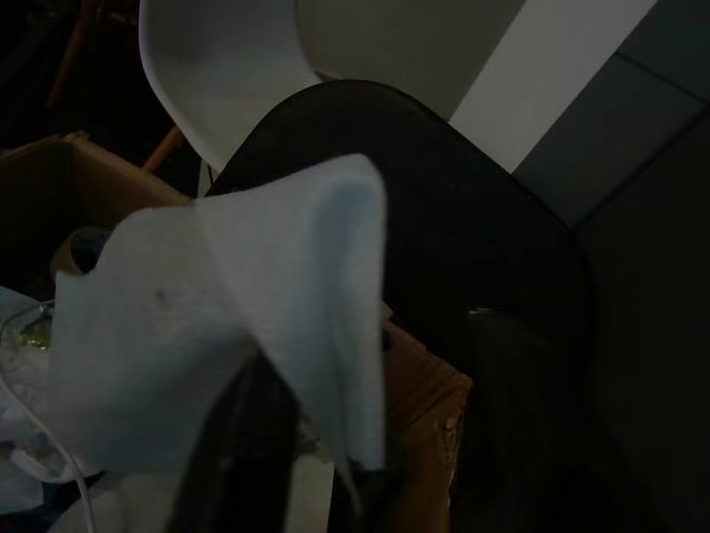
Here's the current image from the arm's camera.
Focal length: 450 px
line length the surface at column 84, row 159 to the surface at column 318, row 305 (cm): 40
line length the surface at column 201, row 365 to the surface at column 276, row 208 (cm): 4
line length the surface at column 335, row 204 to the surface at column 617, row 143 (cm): 42
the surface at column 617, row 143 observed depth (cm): 40
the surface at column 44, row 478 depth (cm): 28
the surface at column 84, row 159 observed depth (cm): 39
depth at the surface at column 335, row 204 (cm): 8
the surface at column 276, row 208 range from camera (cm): 8
